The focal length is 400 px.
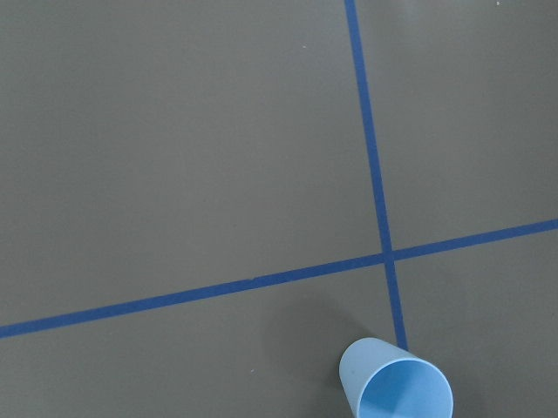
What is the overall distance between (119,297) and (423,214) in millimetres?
295

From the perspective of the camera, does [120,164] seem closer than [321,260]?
Yes

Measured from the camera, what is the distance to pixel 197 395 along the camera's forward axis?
0.37 meters

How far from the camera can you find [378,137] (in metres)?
0.39

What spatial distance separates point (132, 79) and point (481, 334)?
0.41 metres

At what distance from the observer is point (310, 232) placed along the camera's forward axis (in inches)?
15.05

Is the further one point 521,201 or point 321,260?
point 521,201

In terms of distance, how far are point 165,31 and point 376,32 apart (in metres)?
0.20

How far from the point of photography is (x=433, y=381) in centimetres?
33.6

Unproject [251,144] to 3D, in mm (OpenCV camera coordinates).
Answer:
(-25, -62, 374)

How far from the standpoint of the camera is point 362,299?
15.35 inches

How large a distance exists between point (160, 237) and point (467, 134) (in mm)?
313

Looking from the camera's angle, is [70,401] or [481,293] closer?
[70,401]

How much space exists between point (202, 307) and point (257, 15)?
0.900 ft

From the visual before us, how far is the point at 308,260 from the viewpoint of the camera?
0.38m

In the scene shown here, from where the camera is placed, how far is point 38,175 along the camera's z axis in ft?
1.15

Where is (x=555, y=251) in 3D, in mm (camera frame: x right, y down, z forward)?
(286, 42, 416)

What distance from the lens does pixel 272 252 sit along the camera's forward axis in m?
0.38

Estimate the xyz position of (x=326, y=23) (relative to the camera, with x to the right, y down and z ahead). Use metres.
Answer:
(0.045, -0.177, 0.382)

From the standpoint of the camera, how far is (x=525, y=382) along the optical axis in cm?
41.3
